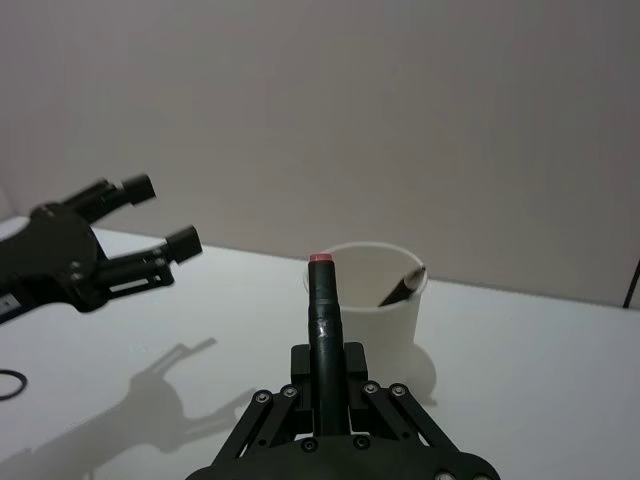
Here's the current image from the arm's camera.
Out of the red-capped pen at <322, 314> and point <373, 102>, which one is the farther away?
point <373, 102>
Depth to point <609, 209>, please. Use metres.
0.344 m
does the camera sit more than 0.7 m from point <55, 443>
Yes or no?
no
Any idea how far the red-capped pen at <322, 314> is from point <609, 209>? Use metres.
0.315 m
